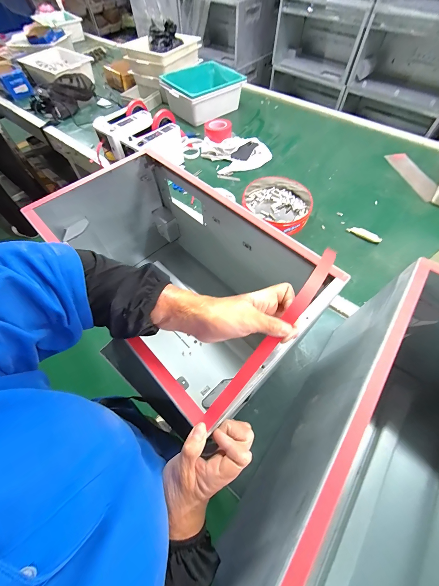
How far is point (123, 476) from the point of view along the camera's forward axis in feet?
0.76

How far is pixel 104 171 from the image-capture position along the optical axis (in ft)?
1.75

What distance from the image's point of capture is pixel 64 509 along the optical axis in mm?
179

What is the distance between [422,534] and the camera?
42.6cm

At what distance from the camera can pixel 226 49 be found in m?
1.62

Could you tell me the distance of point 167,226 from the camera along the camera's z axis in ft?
2.30

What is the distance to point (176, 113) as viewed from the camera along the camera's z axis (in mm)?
1164

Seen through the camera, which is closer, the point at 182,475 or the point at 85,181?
the point at 182,475

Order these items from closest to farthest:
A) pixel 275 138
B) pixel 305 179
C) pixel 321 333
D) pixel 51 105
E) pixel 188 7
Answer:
pixel 321 333 → pixel 305 179 → pixel 275 138 → pixel 51 105 → pixel 188 7

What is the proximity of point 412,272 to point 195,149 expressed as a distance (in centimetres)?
102.9

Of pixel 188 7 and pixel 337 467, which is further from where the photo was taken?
pixel 188 7

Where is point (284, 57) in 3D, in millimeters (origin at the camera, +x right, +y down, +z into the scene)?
(389, -1405, 1416)

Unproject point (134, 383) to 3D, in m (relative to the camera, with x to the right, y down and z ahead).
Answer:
(-0.215, 0.229, 0.602)

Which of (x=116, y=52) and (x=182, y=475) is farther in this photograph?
(x=116, y=52)

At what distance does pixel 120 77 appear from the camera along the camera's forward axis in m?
1.31

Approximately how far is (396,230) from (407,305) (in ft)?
2.11

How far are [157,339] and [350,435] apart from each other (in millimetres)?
497

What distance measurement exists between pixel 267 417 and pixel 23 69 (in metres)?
2.12

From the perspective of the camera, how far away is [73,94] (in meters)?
1.28

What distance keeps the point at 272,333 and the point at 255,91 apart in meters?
1.45

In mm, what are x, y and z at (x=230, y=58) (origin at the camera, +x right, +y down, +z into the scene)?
(74, -1532, 1551)

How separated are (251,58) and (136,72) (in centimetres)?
75.8

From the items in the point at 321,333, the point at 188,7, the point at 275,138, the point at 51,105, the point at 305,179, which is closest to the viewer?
the point at 321,333
